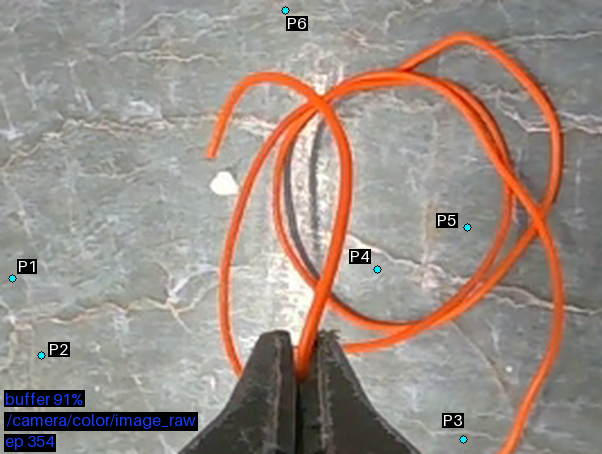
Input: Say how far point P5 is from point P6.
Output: approximately 6.7 cm
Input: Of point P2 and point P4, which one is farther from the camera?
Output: point P2
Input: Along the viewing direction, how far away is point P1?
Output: approximately 25.0 cm
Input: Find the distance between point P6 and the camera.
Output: approximately 21.2 cm
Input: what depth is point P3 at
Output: approximately 20.8 cm
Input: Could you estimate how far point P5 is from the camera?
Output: approximately 20.2 cm
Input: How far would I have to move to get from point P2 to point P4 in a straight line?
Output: approximately 10.3 cm
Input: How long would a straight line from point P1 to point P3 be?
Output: approximately 13.2 cm
